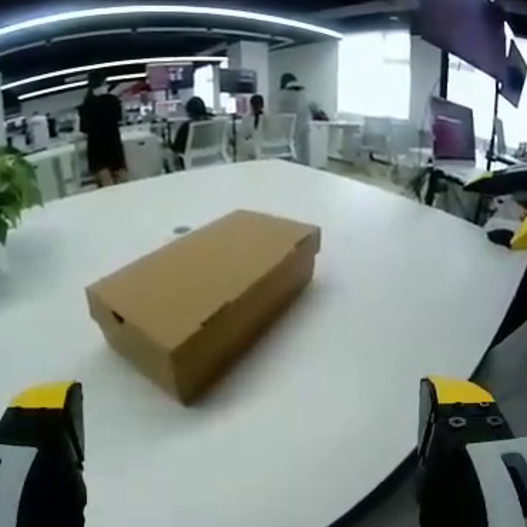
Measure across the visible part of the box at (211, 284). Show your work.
True size ≈ 16.7 cm
Edges: (168, 243), (261, 331)
Size in the image = √((261 - 168)² + (331 - 243)²) = 128 px
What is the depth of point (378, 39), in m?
4.15
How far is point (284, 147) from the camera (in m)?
3.34
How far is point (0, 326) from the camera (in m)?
0.35
